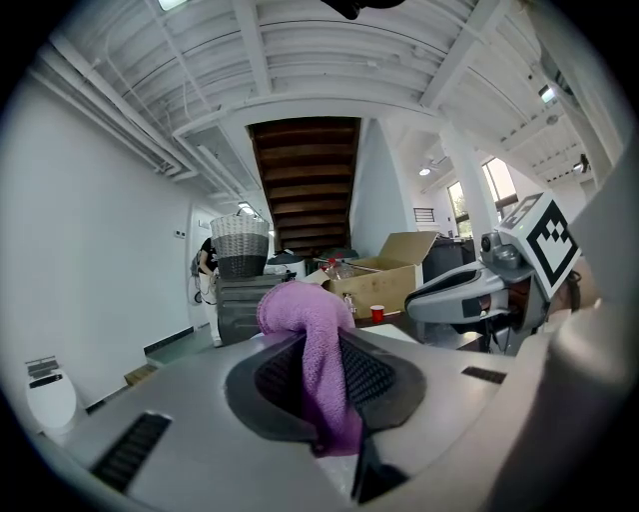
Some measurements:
Input: does the camera sit more than 0.7 m from the surface at x=247, y=153
Output: yes
Input: How much more distant than the surface at x=447, y=341 is the surface at x=221, y=212, in metres? Round it.
Output: 2.4
Input: Determine whether the surface at x=344, y=139 or the surface at x=380, y=125 is closer to the camera.
Output: surface at x=380, y=125
